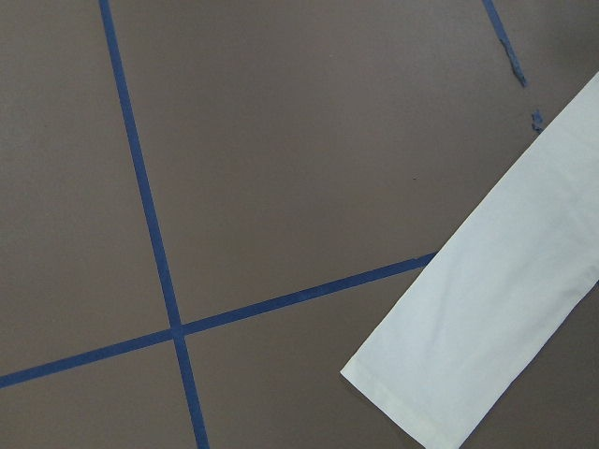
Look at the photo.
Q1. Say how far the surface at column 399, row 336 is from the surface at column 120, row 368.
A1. 25.6 cm

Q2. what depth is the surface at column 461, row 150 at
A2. 44.1 cm

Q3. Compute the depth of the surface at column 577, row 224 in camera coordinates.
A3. 42.8 cm

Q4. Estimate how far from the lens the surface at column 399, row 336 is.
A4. 40.4 cm

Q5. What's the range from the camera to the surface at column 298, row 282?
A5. 41.2 cm

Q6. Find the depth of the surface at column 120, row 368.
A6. 39.4 cm

